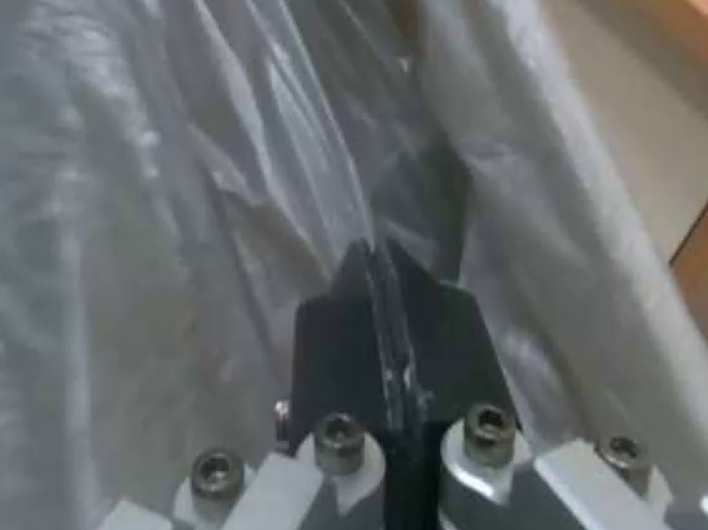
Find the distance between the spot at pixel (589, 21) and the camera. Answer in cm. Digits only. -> 32
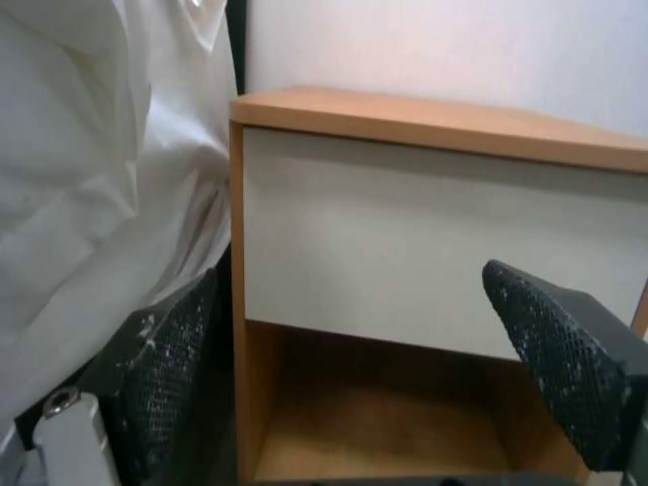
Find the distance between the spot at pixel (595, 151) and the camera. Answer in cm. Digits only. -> 25
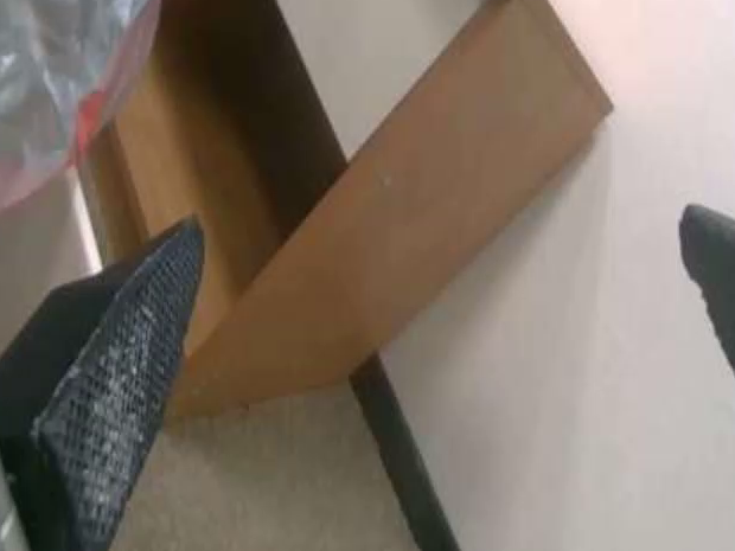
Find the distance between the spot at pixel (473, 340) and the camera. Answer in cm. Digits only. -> 75
